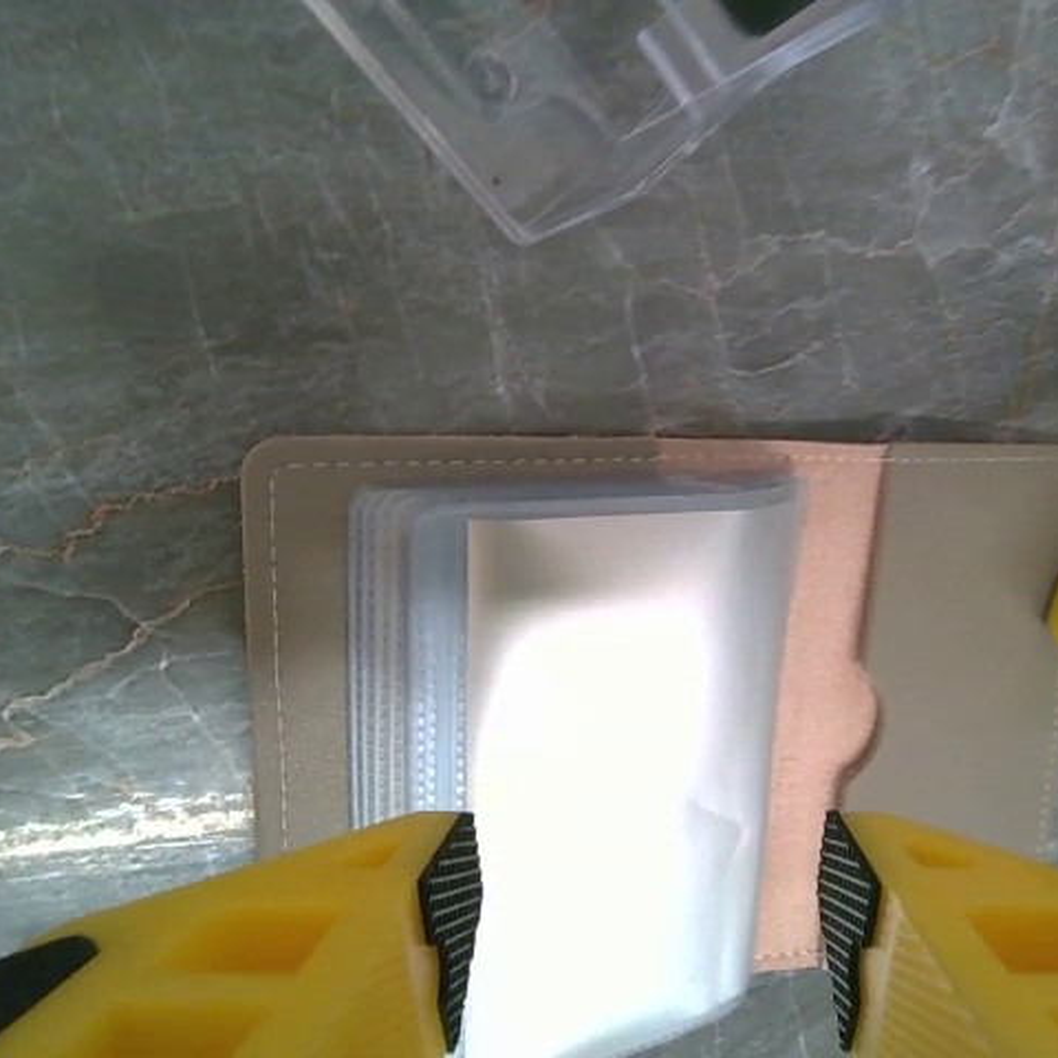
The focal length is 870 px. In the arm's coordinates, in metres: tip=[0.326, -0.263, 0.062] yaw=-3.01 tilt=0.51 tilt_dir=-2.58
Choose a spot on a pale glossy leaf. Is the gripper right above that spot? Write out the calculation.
Pale glossy leaf: at (602, 772)
Going straight down, the gripper lands at: (534, 714)
Offset right in the picture ≈ 0.010 m
Offset up in the picture ≈ -0.012 m
Picture right, in the arm's axes = (cos(yaw), sin(yaw)) = (cos(-3.01), sin(-3.01)) = (-0.991, -0.131)
Picture up, in the arm's axes = (-sin(yaw), cos(yaw)) = (0.131, -0.991)
Move = offset right * picture right + offset up * picture up = 0.010 * (-0.991, -0.131) + (-0.012) * (0.131, -0.991) = (-0.011, 0.011) m
Goal = tip + move = (0.326, -0.263) + (-0.011, 0.011) = (0.315, -0.252) m
Length of the move = sqrt((-0.011)^2 + 0.011^2) = 0.016 m
Lined up (within 0.02 m)? 0.016 < 0.02, so yes
